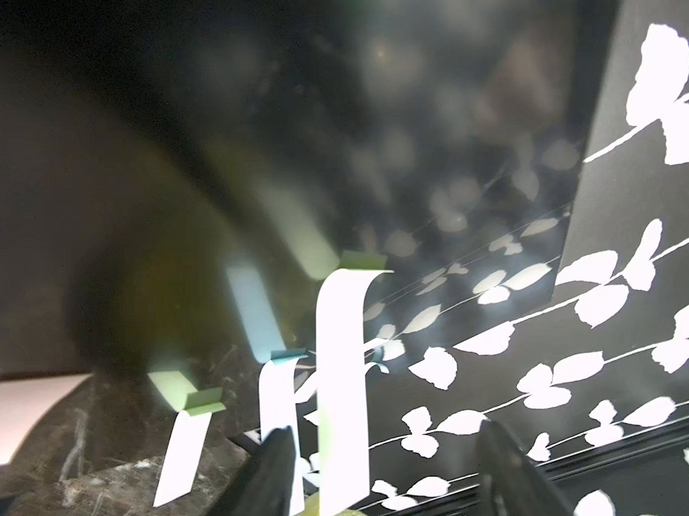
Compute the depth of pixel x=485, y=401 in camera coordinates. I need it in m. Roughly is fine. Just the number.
0.61

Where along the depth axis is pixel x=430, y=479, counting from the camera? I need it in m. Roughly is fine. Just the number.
0.77

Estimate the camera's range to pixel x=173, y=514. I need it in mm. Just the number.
483

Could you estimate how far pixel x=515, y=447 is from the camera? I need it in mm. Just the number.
74

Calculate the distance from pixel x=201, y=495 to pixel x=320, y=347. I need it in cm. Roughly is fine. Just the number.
56

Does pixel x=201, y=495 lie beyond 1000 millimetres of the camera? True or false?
False.

